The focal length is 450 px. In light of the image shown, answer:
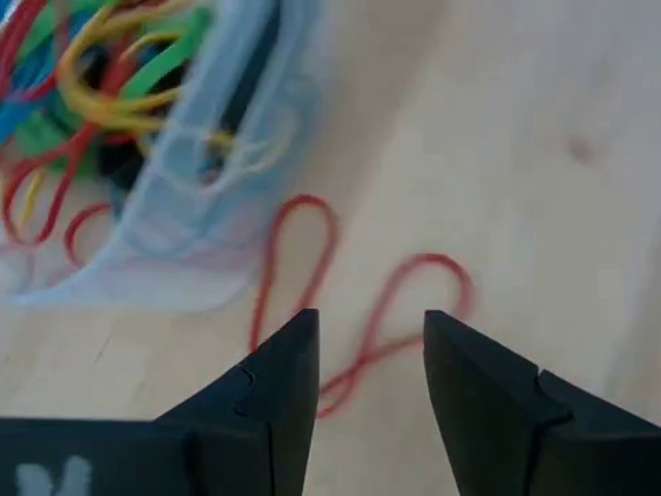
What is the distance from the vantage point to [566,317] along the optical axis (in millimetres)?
139

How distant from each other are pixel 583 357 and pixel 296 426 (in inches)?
3.97

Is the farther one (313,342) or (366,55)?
(366,55)

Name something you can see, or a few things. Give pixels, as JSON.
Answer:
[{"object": "red band", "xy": [372, 320]}]

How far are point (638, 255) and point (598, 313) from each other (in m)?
0.022

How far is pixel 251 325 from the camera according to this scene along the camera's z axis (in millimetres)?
158

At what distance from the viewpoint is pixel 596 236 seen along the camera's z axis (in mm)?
143

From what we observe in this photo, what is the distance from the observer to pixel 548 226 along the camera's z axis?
0.147 m

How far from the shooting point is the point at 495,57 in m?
0.167

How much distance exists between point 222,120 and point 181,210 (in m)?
0.042

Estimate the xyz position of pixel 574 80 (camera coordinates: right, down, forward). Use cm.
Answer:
(8.6, -5.9, 15.9)

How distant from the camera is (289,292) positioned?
6.23 inches

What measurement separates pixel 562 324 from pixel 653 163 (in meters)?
0.061

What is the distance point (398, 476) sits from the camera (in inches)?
5.35

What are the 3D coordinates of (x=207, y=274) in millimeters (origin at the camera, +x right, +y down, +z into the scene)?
(-47, 10, 166)

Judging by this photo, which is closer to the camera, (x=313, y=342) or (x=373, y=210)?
(x=313, y=342)

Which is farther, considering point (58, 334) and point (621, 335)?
point (58, 334)

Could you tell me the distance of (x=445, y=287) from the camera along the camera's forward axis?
0.486ft
